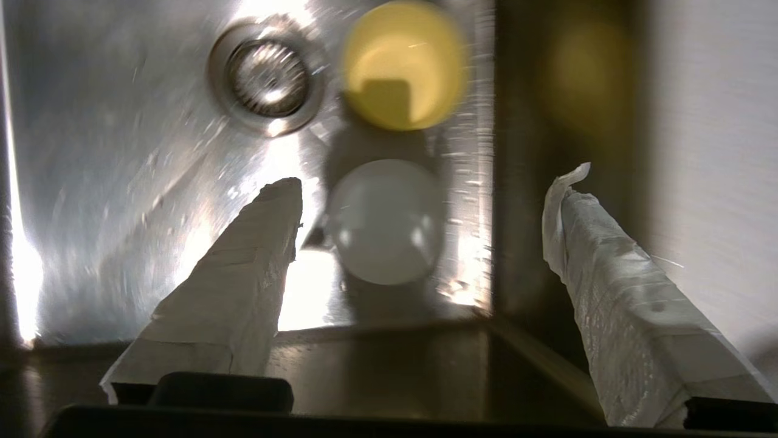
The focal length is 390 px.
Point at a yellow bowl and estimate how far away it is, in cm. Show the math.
Location: (406, 52)
Edge pixels: (343, 66), (466, 66)
Size in pixels = 466 - 343 = 123 px
Physical size ~ 12.6 cm
Distance = focal length * physical size / size in pixels = 390 * 12.6 / 123 = 40.0 cm
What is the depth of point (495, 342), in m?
0.400
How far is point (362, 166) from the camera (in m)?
0.408
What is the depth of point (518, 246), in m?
0.397
